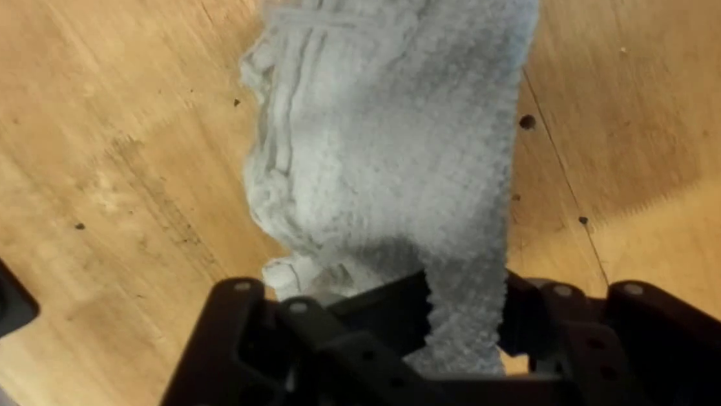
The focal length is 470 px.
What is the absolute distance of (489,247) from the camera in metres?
0.13

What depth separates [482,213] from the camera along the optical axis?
130mm

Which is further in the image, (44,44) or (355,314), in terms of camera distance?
(44,44)

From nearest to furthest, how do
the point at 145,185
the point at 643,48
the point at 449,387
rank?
the point at 449,387 → the point at 643,48 → the point at 145,185

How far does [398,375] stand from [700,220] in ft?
1.02

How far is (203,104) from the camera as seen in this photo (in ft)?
0.97

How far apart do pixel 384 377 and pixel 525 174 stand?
246mm

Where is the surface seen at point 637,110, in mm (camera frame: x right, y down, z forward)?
(167, -56, 289)

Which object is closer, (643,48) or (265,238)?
(643,48)

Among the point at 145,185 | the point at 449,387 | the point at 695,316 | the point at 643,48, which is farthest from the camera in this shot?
the point at 145,185

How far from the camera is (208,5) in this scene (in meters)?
0.28

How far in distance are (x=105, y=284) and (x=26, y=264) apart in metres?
0.06

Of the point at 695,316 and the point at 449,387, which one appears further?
the point at 695,316

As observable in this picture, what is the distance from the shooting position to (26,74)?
29.2 centimetres

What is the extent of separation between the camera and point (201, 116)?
0.30m

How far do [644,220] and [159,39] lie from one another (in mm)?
328

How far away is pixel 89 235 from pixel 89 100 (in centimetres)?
9.6

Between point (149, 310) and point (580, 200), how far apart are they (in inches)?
12.38

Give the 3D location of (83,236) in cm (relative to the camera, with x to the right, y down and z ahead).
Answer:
(-19.5, 2.4, 33.1)

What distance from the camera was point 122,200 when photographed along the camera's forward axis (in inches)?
12.62

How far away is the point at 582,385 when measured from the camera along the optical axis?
0.09m

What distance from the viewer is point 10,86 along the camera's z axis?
29.5 centimetres

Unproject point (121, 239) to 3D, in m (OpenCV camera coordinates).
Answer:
(-0.168, 0.026, 0.331)
